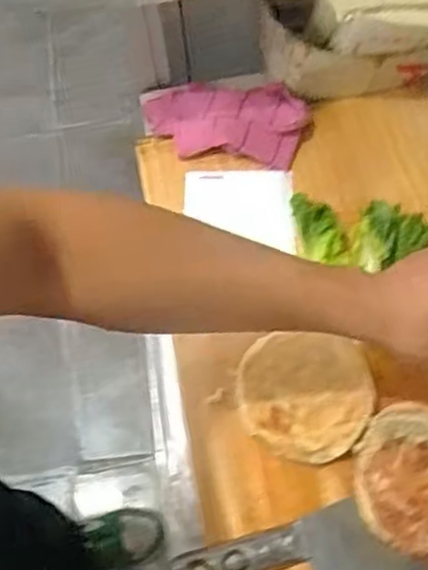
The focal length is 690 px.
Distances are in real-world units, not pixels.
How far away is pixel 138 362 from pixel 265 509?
92.1 centimetres

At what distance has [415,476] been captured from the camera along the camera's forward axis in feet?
1.993

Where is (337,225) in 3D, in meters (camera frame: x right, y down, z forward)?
(0.121, -0.060, 0.668)

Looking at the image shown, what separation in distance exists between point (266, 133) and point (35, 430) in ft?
3.315

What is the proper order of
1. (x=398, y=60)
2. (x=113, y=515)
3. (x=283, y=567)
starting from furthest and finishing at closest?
1. (x=113, y=515)
2. (x=398, y=60)
3. (x=283, y=567)

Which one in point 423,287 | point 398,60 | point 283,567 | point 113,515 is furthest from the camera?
point 113,515

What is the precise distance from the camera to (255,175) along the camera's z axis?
2.328 ft

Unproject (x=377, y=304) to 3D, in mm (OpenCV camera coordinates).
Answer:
(110, 11, 464)

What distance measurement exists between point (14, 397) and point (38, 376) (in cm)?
6.4

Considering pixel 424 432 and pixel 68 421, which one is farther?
pixel 68 421

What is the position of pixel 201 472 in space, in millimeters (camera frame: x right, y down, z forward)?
(-10, 159, 629)

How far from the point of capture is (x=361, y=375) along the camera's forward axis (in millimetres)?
625

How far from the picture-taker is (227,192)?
71.8 cm

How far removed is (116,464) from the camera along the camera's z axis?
140.9cm

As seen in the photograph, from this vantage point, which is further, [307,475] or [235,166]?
[235,166]

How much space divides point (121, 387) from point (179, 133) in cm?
88.2

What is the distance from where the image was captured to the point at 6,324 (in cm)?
152.5

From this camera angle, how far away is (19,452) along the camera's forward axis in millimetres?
1482

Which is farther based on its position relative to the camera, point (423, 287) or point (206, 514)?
point (206, 514)

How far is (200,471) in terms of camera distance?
0.628 meters

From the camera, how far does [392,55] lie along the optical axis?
664 millimetres

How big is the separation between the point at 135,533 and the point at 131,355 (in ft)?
1.161

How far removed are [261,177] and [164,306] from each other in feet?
1.009
